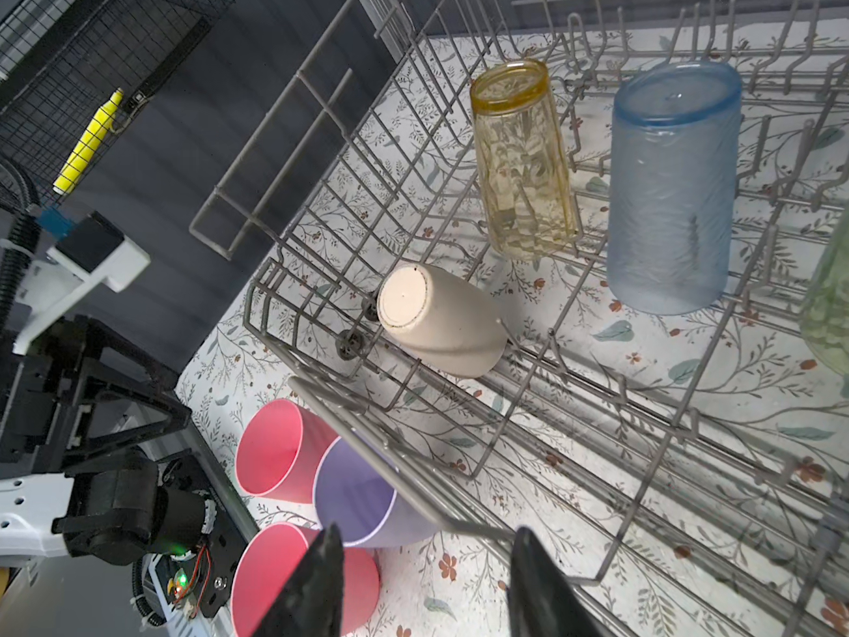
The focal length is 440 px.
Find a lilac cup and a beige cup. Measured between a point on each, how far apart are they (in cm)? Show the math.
Lilac cup: at (359, 501), depth ≈ 36.9 cm
Beige cup: at (437, 314), depth ≈ 31.2 cm
Offset in the image plane ≈ 16.2 cm
Depth offset = 36.9 − 31.2 = 5.7 cm
Straight-line distance = √(offset in the image plane² + depth offset²) = √(16.2² + 5.7²) = 17.2 cm
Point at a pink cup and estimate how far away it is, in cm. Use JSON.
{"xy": [276, 550], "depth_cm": 36.2}
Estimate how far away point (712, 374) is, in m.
0.332
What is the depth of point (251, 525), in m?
0.488
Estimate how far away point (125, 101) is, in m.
0.481
